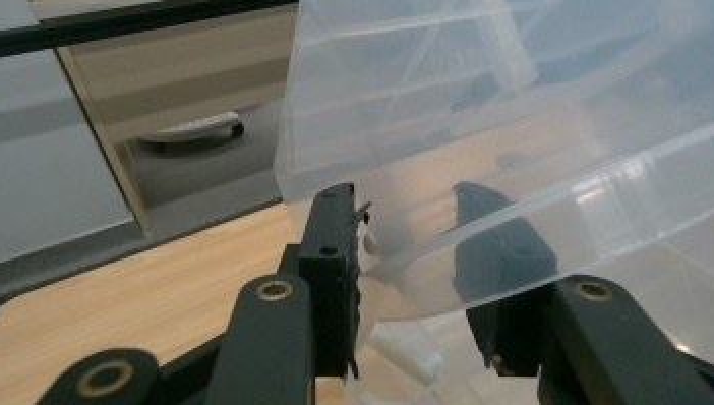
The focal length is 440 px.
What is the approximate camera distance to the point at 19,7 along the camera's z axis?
39.77 inches

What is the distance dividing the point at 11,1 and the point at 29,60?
132mm

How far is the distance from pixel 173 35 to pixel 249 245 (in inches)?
39.76

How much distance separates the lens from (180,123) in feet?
4.404

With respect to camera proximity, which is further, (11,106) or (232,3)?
(11,106)

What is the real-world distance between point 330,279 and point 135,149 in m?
2.086

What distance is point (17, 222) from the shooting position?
48.65 inches

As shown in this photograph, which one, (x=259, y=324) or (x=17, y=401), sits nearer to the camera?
(x=259, y=324)

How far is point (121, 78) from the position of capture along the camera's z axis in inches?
47.60

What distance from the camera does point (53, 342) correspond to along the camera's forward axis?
1.190 ft

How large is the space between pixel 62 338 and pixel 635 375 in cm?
42.5

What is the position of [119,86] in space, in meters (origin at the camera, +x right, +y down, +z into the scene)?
(-0.659, -0.321, 1.216)

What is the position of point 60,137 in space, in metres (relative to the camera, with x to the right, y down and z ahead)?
(-0.795, -0.174, 1.178)

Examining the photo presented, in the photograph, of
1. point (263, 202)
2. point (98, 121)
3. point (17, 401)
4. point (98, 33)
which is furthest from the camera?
point (263, 202)

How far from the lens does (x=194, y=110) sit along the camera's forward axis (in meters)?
1.346

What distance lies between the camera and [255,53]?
1.348 m

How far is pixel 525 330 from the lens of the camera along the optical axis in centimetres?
8.4

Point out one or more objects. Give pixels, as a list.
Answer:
- clear lid (540,104)
